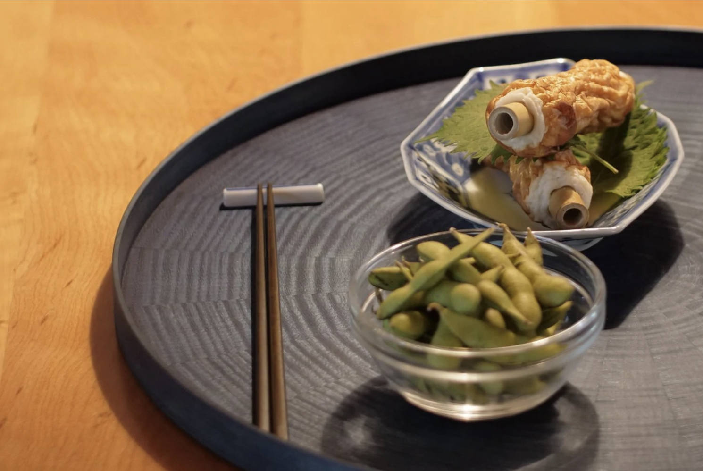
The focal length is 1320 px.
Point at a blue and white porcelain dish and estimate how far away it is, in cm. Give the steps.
Pixel: (457, 172)
Opposite edges: (407, 136), (664, 189)
Size in the image = sqrt((664 - 407)^2 + (189 - 136)^2) = 262 px
Actual size ≈ 14.4 cm
Distance from the camera = focal length * actual size / size in the image = 1320 * 14.4 / 262 = 72.5 cm
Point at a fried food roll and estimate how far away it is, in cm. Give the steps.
Pixel: (559, 107)
Opposite edges: (490, 130), (633, 83)
Size in the image = sqrt((633 - 490)^2 + (130 - 83)^2) = 151 px
Actual size ≈ 7.9 cm
Distance from the camera = focal length * actual size / size in the image = 1320 * 7.9 / 151 = 69.1 cm
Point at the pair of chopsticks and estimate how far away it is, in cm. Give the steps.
Pixel: (268, 327)
Opposite edges: (260, 183), (275, 434)
Size in the image = sqrt((275 - 260)^2 + (434 - 183)^2) = 251 px
Actual size ≈ 11.4 cm
Distance from the camera = focal length * actual size / size in the image = 1320 * 11.4 / 251 = 60.0 cm
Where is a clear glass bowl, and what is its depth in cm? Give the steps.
Pixel: (463, 364)
Opposite edges: (370, 351), (600, 330)
Size in the image = sqrt((600 - 370)^2 + (351 - 330)^2) = 231 px
Actual size ≈ 9.4 cm
Distance from the camera = focal length * actual size / size in the image = 1320 * 9.4 / 231 = 53.7 cm
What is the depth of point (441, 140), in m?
0.737
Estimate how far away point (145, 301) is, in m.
0.656
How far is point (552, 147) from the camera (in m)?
0.688
